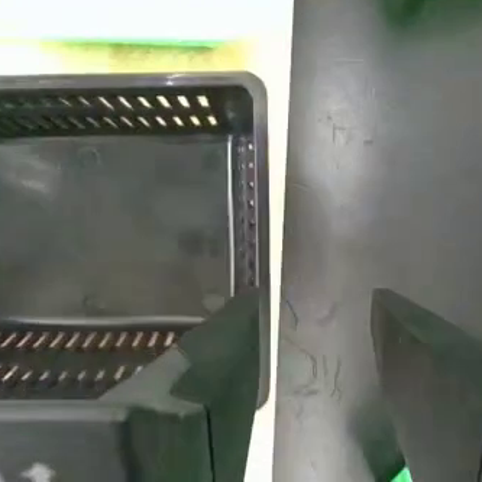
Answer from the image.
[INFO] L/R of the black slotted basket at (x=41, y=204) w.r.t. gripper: Left.
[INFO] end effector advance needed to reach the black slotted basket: 11.9 cm.
